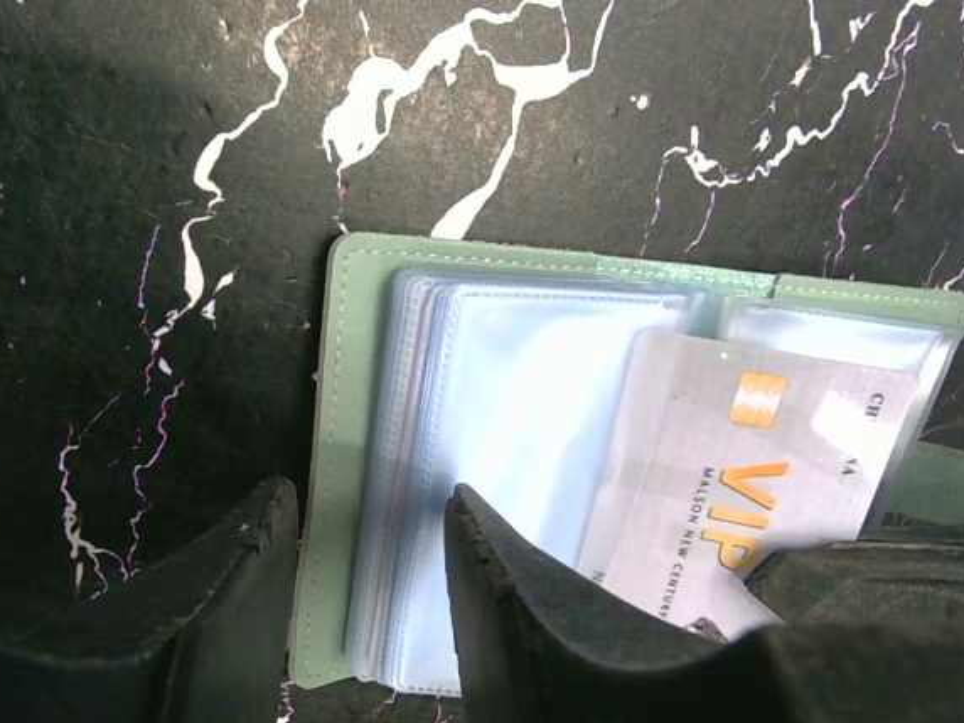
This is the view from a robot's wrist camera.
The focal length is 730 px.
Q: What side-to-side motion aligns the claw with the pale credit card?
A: 8.1 cm right
